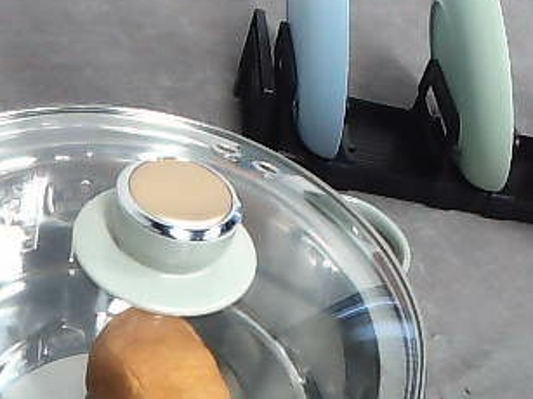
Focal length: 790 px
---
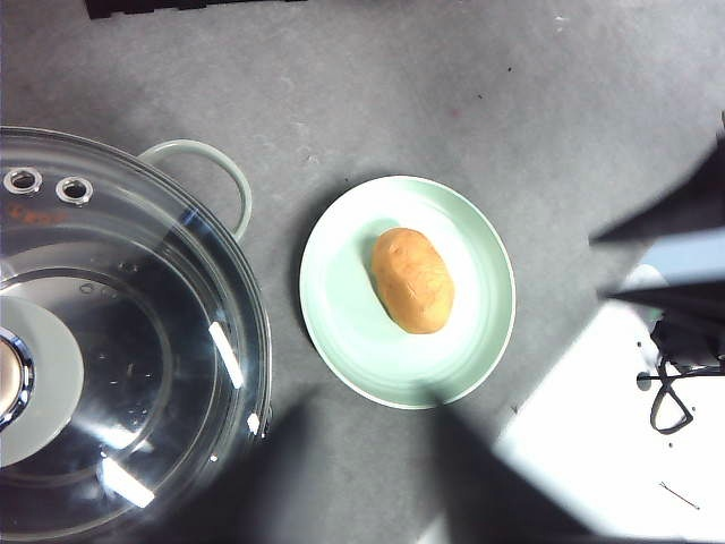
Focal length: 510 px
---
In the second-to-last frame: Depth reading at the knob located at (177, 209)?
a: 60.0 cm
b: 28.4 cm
b
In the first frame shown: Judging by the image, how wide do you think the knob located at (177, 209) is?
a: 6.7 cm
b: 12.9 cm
a
